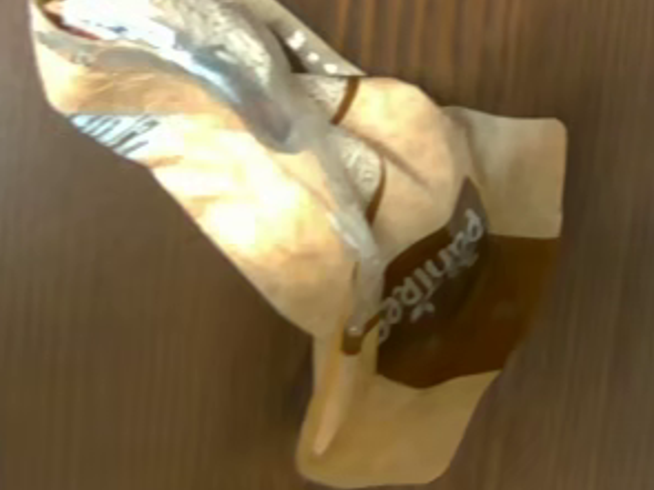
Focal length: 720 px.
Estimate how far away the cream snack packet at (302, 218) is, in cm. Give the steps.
Real size ~ 16.0 cm
Endpoints: (36, 55), (510, 347)
Size in the image = sqrt((510 - 36)**2 + (347 - 55)**2) = 557 px
Distance = focal length * real size / size in the image = 720 * 16.0 / 557 = 20.7 cm
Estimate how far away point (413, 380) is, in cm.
21.9
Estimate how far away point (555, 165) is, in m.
0.262
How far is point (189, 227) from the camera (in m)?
0.241
